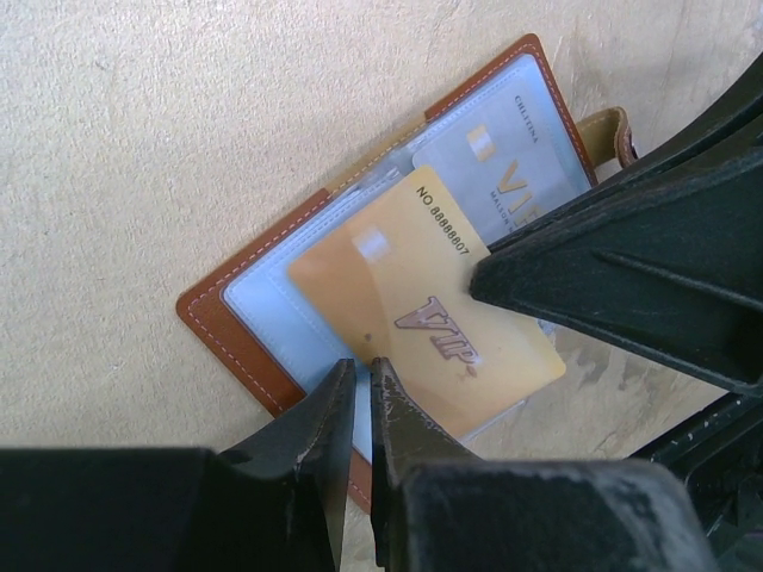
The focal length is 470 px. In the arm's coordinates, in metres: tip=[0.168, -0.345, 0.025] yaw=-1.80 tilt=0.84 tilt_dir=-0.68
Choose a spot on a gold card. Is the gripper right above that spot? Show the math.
Gold card: pixel (385, 279)
Spot straight below the gripper: (346, 358)
Gap right in the image ≈ 0.006 m
Gap up in the image ≈ 0.029 m
Image right, in the arm's axes = (cos(yaw), sin(yaw)) = (cos(-1.80), sin(-1.80)) = (-0.227, -0.974)
Image up, in the arm's axes = (-sin(yaw), cos(yaw)) = (0.974, -0.227)
Move = gap right × image right + gap up × image up = 0.006 × (-0.227, -0.974) + 0.029 × (0.974, -0.227) = (0.027, -0.012) m
New position = tip + move = (0.168, -0.345) + (0.027, -0.012) = (0.195, -0.357) m
Distance to move = √(0.027² + (-0.012)²) = 0.030 m
Lined up (within 0.02 m)? 0.030 ≥ 0.02, so no
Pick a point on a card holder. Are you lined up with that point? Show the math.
Card holder: pixel (244, 310)
Spot straight below the gripper: (346, 358)
Gap right in the image ≈ -0.034 m
Gap up in the image ≈ 0.020 m
Image right, in the arm's axes = (cos(yaw), sin(yaw)) = (cos(-1.80), sin(-1.80)) = (-0.227, -0.974)
Image up, in the arm's axes = (-sin(yaw), cos(yaw)) = (0.974, -0.227)
Move = gap right × image right + gap up × image up = -0.034 × (-0.227, -0.974) + 0.020 × (0.974, -0.227) = (0.027, 0.029) m
New position = tip + move = (0.168, -0.345) + (0.027, 0.029) = (0.195, -0.316) m
Distance to move = √(0.027² + 0.029²) = 0.040 m
Lined up (within 0.02 m)? 0.040 ≥ 0.02, so no
